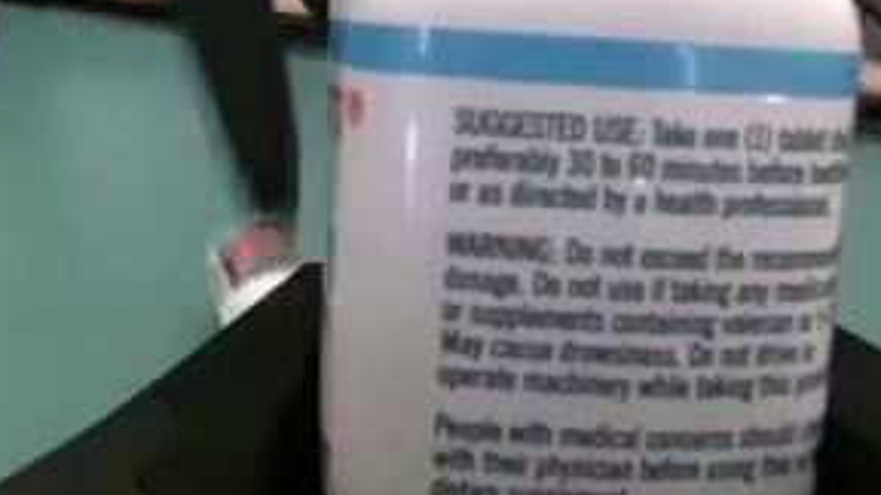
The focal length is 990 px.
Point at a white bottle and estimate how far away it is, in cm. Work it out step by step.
Location: (594, 44)
Edges: (341, 136), (846, 145)
Size in pixels = √((846 − 341)² + (145 − 136)²) = 505 px
Real size ≈ 3.5 cm
Depth = focal length × real size / size in pixels = 990 × 3.5 / 505 = 6.9 cm
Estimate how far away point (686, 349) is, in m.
0.066
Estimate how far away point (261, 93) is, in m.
0.094
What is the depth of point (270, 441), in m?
0.068
